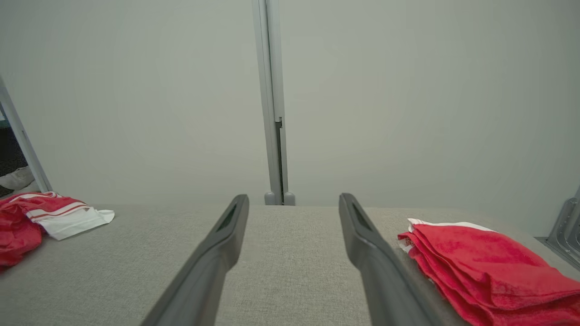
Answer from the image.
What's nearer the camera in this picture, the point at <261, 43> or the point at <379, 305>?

the point at <379, 305>

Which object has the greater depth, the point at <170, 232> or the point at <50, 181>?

the point at <50, 181>

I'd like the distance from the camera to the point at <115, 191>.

87.2 centimetres

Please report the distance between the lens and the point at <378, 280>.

6.7 centimetres

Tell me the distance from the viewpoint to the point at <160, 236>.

35.8 centimetres

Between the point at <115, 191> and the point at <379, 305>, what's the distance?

108.1 centimetres

